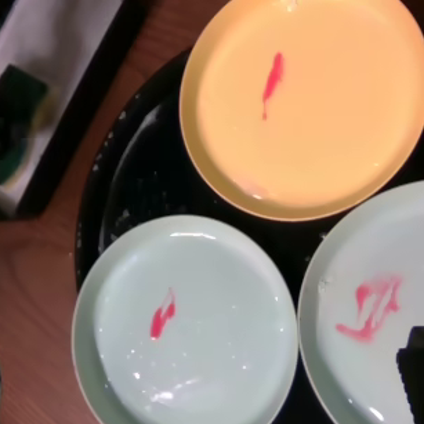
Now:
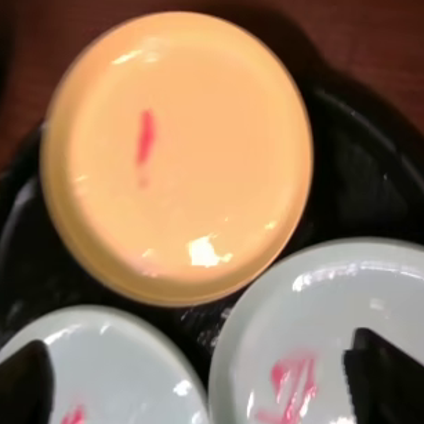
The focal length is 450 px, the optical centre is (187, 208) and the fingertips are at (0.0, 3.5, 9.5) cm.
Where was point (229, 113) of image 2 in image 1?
[356, 63]
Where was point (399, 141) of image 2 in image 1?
out of view
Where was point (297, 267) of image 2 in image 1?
[397, 200]
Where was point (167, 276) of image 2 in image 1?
[272, 198]
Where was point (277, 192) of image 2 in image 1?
[388, 135]
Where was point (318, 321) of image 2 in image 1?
[410, 248]
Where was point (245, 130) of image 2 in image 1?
[368, 79]
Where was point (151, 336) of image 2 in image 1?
[248, 248]
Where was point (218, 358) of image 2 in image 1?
[311, 271]
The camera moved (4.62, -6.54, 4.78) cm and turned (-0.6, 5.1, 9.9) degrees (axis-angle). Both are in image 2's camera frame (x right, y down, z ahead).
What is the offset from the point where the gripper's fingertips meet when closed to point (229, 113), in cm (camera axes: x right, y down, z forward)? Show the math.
Same point in image 1: (356, 63)
Lens distortion: small
With the camera's turn undone = (356, 63) rotated by (0.6, -5.1, -9.9) degrees = (286, 39)
Shift in y = 39 - 113 = -74 px
Pixels from centre = 39 - 208 = -169 px
Depth = (focal length * move down - pixels from centre * move ahead) / shift = (450 * (-6.54) - (-169) * 4.78) / (-74) = (-2943 - (-807.82)) / (-74) = -2135.18 / (-74) = 28.9 cm
Right of the camera = (x - centre x) * depth / focal length = (229 - 187) * 28.9 / 450 = 2.7 cm
Down from the camera = (y - centre y) * depth / focal length = (113 - 208) * 28.9 / 450 = -6.1 cm
Offset = (right, down, depth) - fingertips = (2.7, -6.1, 28.9) - (0.0, 3.5, 9.5) = (2.7, -9.6, 19.4) cm
Between the fingers? no
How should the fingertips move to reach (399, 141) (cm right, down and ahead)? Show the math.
Same point in image 1: out of view, so can't triangulate
Depth by eye: about 24.8 cm
Right of the camera = (x - centre x) * depth / focal length = (399 - 187) * 24.8 / 450 = 11.7 cm
Down from the camera = (y - centre y) * depth / focal length = (141 - 208) * 24.8 / 450 = -3.7 cm
Offset = (right, down, depth) - fingertips = (11.7, -3.7, 24.8) - (0.0, 3.5, 9.5) = (11.7, -7.2, 15.3) cm
Between the fingers? no
